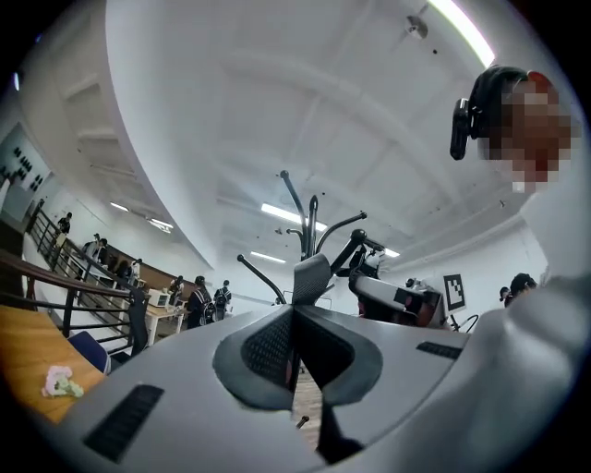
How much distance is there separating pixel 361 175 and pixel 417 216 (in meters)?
2.047

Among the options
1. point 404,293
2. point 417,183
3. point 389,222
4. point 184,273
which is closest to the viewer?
point 404,293

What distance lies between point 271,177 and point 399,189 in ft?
8.756

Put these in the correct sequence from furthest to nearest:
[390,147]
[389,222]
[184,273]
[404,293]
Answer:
1. [184,273]
2. [389,222]
3. [390,147]
4. [404,293]

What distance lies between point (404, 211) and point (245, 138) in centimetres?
377.7

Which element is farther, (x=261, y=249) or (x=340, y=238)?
(x=261, y=249)

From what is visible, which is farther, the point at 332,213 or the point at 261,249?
the point at 261,249

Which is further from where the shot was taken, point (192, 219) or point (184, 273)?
point (184, 273)

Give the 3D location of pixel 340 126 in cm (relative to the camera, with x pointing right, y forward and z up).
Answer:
(71.7, 174.2, 168.2)

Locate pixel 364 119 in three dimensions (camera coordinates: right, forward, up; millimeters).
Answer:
(1056, 1582, 1738)

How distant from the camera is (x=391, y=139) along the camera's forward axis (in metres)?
1.719

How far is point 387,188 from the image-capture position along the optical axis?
248.8 cm

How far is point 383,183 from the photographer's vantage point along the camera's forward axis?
7.894 ft

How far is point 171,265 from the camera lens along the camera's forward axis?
3850 mm

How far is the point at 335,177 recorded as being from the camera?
8.298ft

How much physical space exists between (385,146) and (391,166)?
0.435m

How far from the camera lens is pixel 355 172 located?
7.733 ft

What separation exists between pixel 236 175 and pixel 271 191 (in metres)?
0.803

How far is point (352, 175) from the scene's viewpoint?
2.413 metres

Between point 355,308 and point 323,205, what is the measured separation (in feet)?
13.746

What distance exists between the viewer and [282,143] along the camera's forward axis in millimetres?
2087

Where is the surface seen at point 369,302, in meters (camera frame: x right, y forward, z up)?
(0.113, 0.180, -0.098)

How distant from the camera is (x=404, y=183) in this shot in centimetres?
227.9
